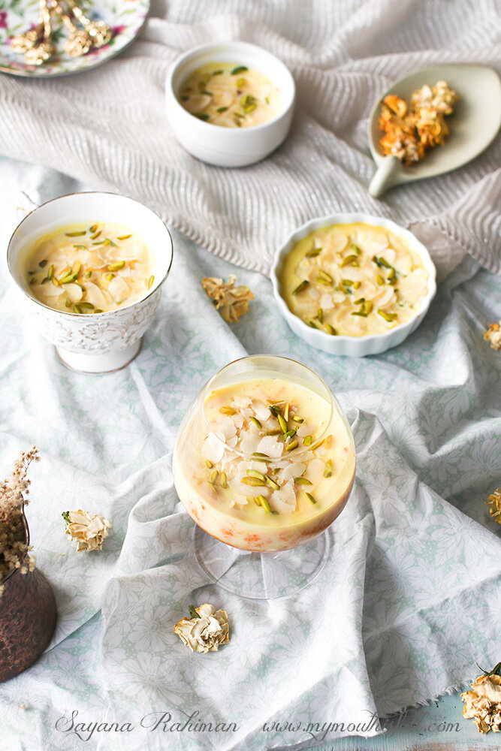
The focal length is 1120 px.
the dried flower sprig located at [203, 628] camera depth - 560 mm
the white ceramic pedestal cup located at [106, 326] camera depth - 602 mm
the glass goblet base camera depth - 591 mm
